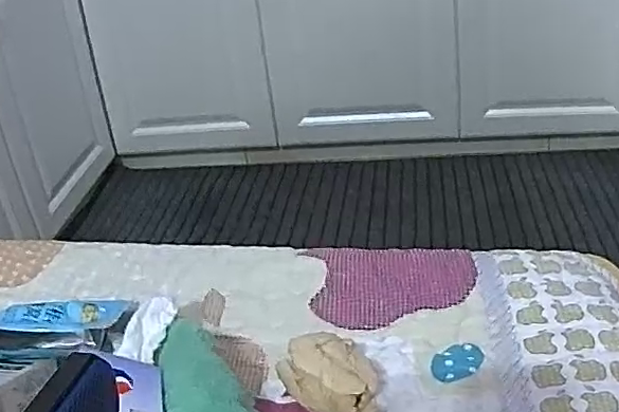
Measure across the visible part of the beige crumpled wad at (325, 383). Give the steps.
Actual size ≈ 4.4 cm
Opposite edges: (303, 406), (360, 349)
Size in pixels = √((360 − 303)² + (406 − 349)²) = 81 px
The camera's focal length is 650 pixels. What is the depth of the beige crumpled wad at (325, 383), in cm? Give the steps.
Distance from the camera = focal length × actual size / size in pixels = 650 × 4.4 / 81 = 35.3 cm
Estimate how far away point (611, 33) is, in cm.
147.1
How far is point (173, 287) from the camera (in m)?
0.45
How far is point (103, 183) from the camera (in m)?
1.64
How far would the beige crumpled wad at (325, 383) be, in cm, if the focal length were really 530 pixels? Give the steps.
Distance from the camera = focal length × actual size / size in pixels = 530 × 4.4 / 81 = 28.8 cm
